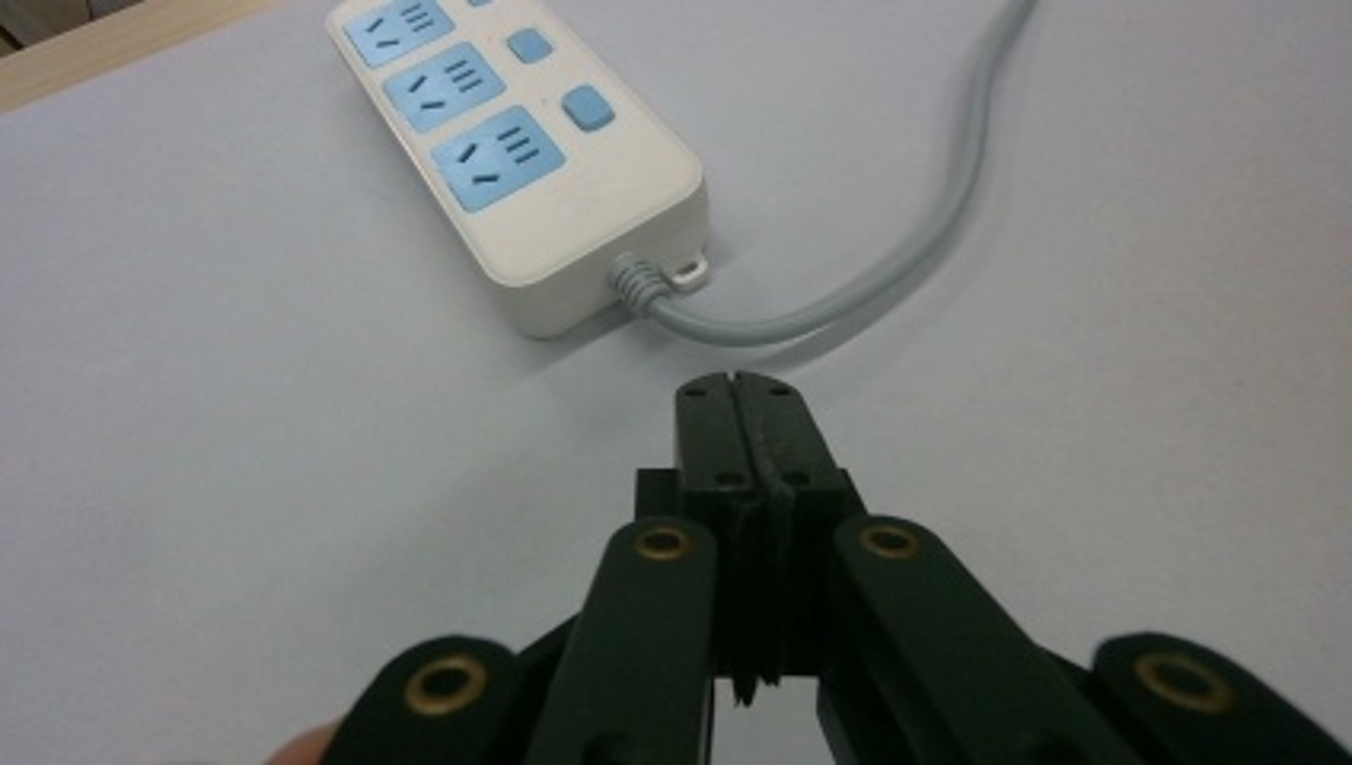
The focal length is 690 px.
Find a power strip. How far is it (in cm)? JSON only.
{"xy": [559, 173], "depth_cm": 20.6}
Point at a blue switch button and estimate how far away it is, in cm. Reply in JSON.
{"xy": [588, 109], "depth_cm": 21.5}
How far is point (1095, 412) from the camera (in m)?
0.186
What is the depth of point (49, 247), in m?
0.256
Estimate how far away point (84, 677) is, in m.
0.179
